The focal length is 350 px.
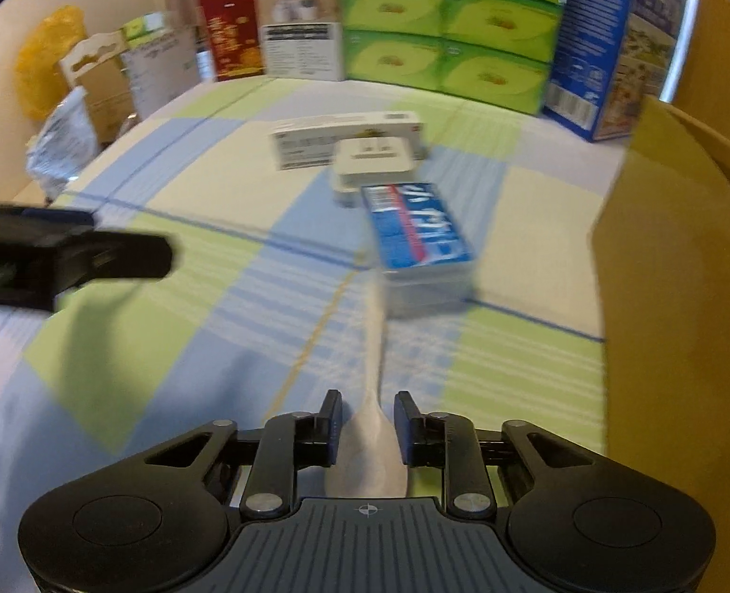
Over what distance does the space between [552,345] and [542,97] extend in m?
0.34

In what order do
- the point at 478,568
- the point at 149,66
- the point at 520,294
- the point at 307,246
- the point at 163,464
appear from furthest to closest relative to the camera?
the point at 149,66
the point at 307,246
the point at 520,294
the point at 163,464
the point at 478,568

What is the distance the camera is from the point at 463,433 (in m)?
0.08

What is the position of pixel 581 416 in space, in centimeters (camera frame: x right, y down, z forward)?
(11.6, 6.3, 15.7)

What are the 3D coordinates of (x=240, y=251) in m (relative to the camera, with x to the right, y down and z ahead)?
(-0.085, -0.032, 0.234)

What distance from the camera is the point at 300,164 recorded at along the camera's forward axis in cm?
29.0

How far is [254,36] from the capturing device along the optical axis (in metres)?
0.41

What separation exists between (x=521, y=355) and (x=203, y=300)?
0.19m

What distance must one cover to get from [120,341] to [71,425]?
0.07m

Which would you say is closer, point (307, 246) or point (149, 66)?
point (307, 246)

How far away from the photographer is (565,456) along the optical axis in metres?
0.07

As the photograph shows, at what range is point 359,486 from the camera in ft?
0.41

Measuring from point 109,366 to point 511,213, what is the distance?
0.30 metres

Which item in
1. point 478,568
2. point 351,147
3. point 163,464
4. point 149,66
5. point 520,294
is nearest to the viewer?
point 478,568

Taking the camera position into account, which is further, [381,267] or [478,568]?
[381,267]

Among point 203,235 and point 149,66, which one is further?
point 149,66

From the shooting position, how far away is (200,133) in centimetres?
35.7

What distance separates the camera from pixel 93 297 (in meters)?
0.21

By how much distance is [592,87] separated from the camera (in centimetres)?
29.6

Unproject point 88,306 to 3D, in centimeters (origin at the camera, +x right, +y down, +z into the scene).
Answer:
(-20.7, 0.4, 20.8)

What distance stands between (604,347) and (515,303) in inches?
2.56

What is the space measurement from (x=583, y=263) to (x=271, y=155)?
0.28 metres

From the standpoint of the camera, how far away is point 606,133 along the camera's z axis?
339 mm
